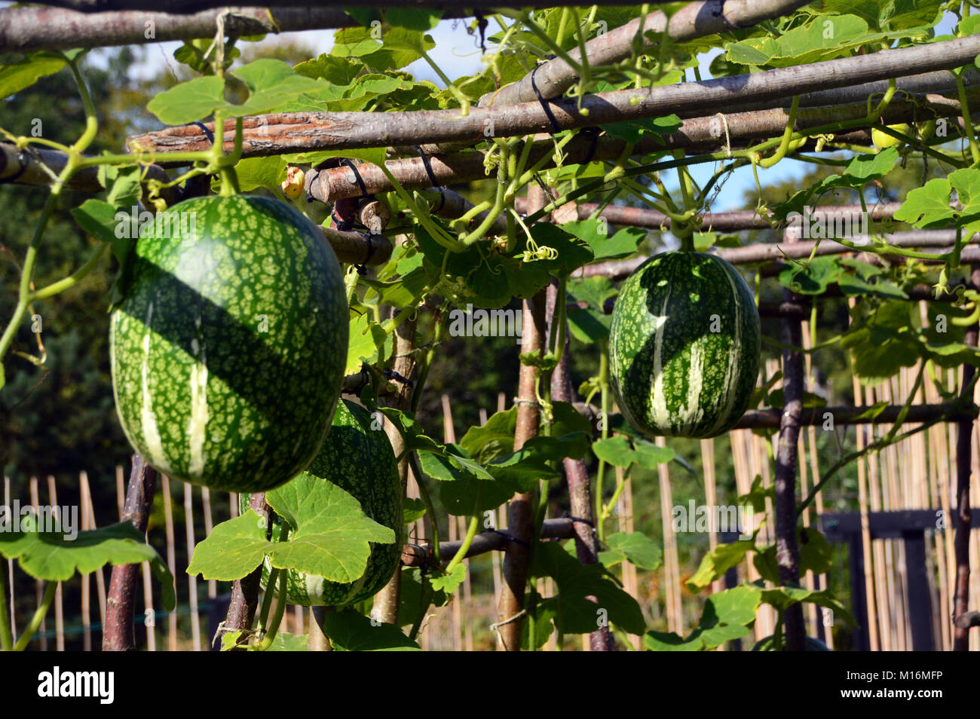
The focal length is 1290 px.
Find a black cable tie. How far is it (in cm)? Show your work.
Position in the image: (544, 102)
Edges: (531, 71), (557, 133)
Apparent size = sqrt((557 - 531)**2 + (133 - 71)**2) = 67 px
Actual size ~ 6.0 cm
Distance from the camera = focal length * actual size / apparent size = 1290 * 6.0 / 67 = 115.5 cm
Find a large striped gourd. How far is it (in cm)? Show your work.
Position in the image: (231, 342)
Edges: (218, 489), (242, 195)
Apparent size = sqrt((242 - 218)**2 + (489 - 195)**2) = 295 px
Actual size ~ 24.3 cm
Distance from the camera = focal length * actual size / apparent size = 1290 * 24.3 / 295 = 106.3 cm
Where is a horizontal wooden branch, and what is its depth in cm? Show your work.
Position in the image: (583, 148)
Edges: (195, 130), (977, 95)
Apparent size = sqrt((977 - 195)**2 + (130 - 95)**2) = 783 px
Actual size ~ 82.4 cm
Distance from the camera = focal length * actual size / apparent size = 1290 * 82.4 / 783 = 135.8 cm
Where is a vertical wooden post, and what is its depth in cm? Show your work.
Position in the image: (790, 470)
Edges: (790, 229), (790, 650)
Apparent size = 650 - 229 = 421 px
Actual size ~ 66.2 cm
Distance from the camera = focal length * actual size / apparent size = 1290 * 66.2 / 421 = 202.8 cm
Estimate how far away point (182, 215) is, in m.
1.083
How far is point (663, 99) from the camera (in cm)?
115.8
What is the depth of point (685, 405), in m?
1.436
